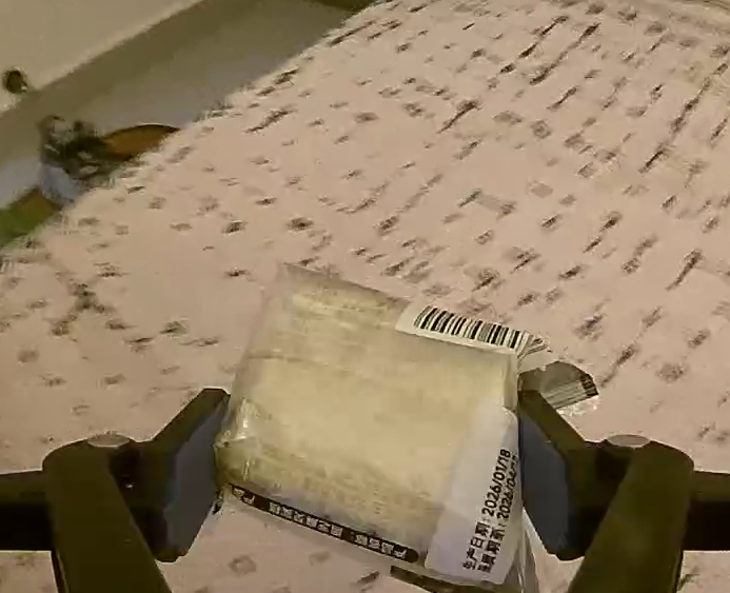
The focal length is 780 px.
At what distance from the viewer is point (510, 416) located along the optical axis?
0.121 metres

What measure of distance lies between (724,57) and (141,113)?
3.574 ft

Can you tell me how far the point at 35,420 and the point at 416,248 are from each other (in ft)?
0.607

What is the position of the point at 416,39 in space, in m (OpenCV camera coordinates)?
(0.031, -0.155, 0.459)

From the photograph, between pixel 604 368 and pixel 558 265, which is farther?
pixel 558 265

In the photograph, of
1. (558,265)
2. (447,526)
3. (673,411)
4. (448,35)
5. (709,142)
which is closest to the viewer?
(447,526)

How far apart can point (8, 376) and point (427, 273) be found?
19.4cm

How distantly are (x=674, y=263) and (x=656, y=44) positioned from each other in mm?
175

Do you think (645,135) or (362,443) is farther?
(645,135)

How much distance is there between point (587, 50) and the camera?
17.09 inches

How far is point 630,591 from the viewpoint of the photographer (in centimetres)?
6.4

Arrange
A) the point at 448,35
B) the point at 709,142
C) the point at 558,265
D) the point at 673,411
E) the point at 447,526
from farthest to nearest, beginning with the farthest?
the point at 448,35
the point at 709,142
the point at 558,265
the point at 673,411
the point at 447,526

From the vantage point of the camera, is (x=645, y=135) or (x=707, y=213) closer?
(x=707, y=213)

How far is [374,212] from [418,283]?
0.053m

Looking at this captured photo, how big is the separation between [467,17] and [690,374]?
0.282 m

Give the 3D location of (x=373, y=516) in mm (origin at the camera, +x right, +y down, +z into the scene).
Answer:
(1, 34, 118)

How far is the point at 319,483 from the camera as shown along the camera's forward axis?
0.393ft

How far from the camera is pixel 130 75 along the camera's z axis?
1381mm

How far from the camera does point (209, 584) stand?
25.7 centimetres

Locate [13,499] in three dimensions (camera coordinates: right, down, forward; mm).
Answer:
(-41, 25, 85)

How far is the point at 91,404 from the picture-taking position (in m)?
0.320

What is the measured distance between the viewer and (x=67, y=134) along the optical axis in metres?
1.049

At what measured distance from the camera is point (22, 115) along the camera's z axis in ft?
4.081
